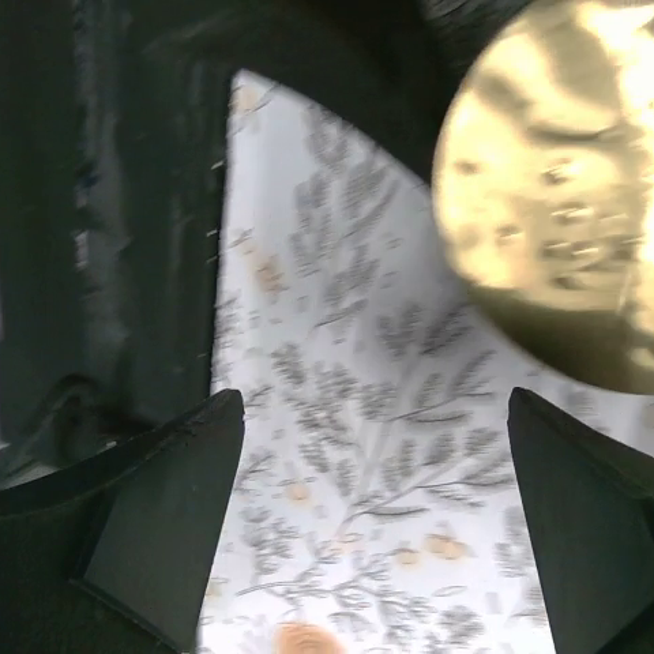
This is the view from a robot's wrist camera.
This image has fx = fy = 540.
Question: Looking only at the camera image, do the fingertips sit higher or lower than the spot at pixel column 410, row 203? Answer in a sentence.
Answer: The fingertips are lower in the camera image.

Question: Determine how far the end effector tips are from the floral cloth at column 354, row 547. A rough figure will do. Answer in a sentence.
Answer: The gap from the gripper tips to the floral cloth at column 354, row 547 is around 11 centimeters.

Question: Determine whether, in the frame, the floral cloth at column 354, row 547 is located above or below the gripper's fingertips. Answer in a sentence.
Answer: The floral cloth at column 354, row 547 appears below the gripper's fingertips in the frame.

